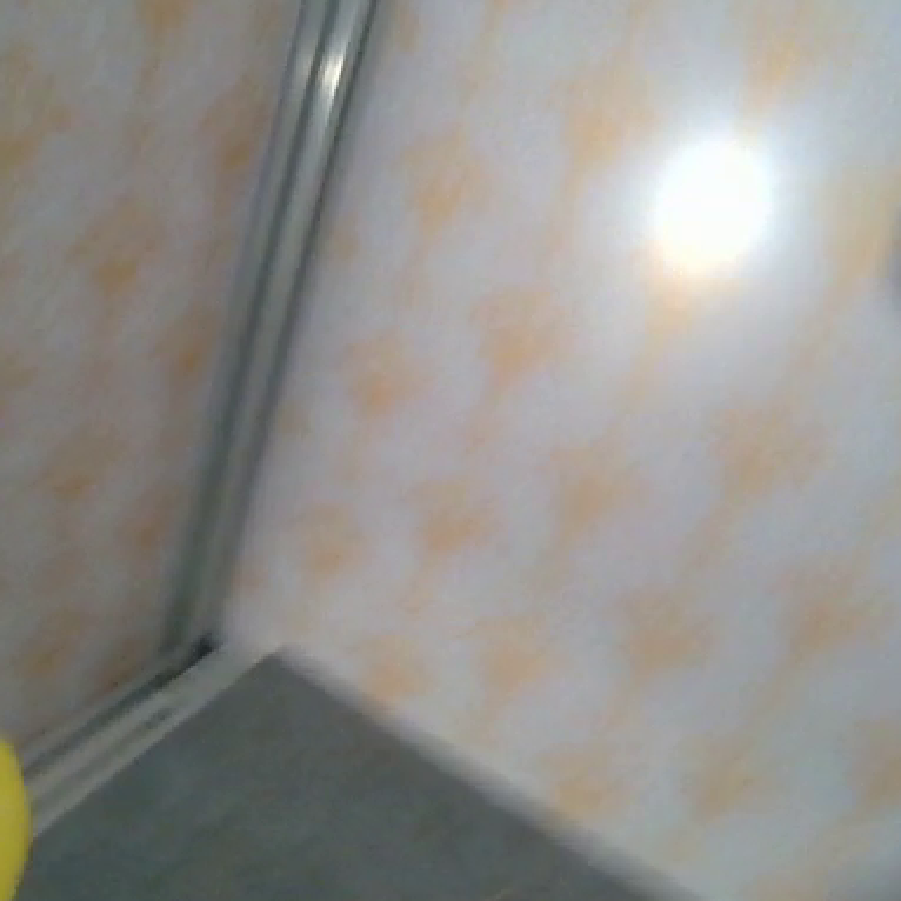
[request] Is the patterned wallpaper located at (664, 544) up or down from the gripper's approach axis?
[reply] Down.
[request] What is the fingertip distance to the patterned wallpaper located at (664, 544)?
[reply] 17.1 in.
